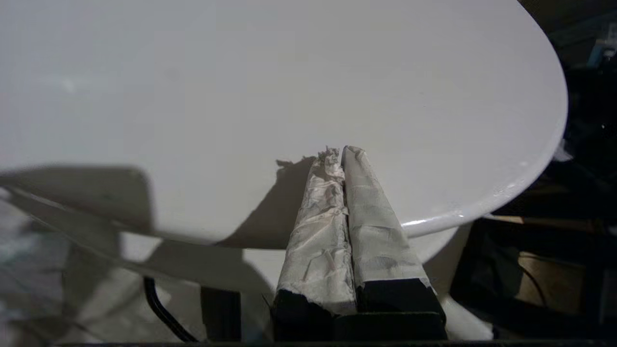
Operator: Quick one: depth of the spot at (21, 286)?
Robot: 0.61 metres
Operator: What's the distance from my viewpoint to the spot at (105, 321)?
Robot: 0.68 metres
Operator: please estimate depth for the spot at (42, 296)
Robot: 0.62 metres
